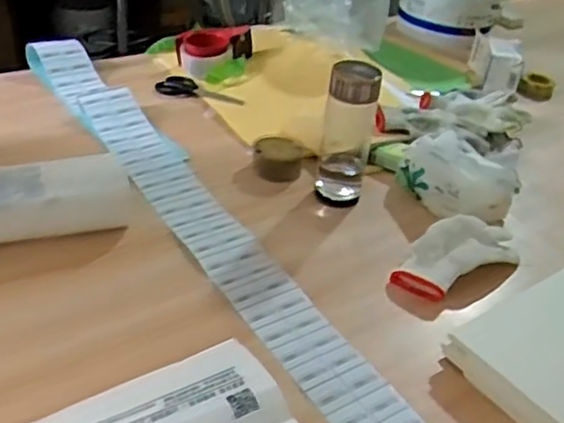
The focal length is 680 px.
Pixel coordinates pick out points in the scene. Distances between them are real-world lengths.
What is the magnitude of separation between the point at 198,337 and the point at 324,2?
0.73m

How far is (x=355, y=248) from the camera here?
2.763ft

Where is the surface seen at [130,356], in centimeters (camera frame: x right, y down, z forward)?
(-15.4, 14.8, 69.6)

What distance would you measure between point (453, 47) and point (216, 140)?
600mm

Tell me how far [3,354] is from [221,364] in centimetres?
22.9

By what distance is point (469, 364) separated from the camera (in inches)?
26.27

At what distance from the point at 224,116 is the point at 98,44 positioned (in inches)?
69.84

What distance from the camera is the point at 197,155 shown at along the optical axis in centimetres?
101.1

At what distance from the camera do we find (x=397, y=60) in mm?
1427

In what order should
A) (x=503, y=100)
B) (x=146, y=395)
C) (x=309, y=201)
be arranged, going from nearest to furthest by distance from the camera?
(x=146, y=395), (x=309, y=201), (x=503, y=100)

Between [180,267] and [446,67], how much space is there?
2.667 ft

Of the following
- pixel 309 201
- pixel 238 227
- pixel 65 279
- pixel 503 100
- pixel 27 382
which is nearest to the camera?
pixel 27 382

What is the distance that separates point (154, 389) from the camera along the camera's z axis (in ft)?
1.96

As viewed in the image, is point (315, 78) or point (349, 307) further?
point (315, 78)

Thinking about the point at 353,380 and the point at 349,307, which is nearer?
the point at 353,380

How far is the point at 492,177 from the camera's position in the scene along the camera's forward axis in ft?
2.93

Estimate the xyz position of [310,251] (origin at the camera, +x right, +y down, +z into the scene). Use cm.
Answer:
(3.6, 5.0, 84.3)

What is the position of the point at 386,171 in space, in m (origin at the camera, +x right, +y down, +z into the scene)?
(0.155, -0.059, 1.004)

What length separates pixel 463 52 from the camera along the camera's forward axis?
134.9cm

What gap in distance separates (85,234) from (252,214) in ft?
0.71

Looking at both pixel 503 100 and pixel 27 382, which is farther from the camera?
pixel 503 100

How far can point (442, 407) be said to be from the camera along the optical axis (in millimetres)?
650

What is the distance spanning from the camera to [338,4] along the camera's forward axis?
1187 millimetres
